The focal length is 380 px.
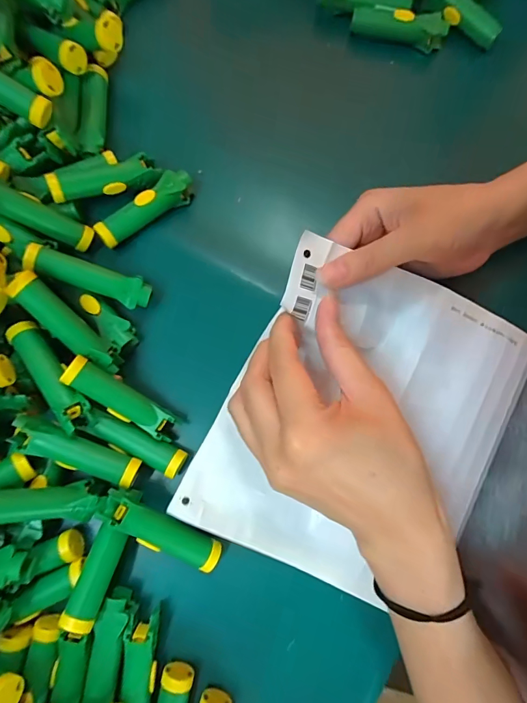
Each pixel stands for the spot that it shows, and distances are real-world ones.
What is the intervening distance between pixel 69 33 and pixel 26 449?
1.011 ft

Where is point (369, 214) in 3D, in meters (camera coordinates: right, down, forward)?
(0.066, -0.085, 0.237)

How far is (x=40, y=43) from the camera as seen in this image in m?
0.290

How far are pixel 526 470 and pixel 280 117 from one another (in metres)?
0.512

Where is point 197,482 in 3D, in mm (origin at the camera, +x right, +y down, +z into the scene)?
(-42, 82, 242)

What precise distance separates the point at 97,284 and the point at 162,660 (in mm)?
252

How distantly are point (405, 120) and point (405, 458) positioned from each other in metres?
0.491

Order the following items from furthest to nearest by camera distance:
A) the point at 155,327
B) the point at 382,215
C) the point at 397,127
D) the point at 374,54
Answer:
the point at 397,127, the point at 374,54, the point at 155,327, the point at 382,215

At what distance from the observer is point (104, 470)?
24.5cm

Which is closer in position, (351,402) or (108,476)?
(351,402)

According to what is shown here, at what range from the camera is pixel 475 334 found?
0.256 meters

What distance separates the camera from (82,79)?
0.991ft

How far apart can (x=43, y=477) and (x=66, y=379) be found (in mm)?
69

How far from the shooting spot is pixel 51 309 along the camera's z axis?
0.241 metres

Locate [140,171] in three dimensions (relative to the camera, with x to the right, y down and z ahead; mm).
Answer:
(-92, -135, 287)

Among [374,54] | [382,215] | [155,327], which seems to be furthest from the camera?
[374,54]

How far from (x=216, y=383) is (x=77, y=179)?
0.591 feet

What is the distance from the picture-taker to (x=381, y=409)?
199 mm

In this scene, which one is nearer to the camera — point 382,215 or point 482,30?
point 382,215

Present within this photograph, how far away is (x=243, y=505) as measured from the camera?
0.824 feet

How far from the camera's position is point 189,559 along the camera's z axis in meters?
0.243

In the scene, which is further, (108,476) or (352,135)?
(352,135)

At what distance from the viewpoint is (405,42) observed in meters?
0.324
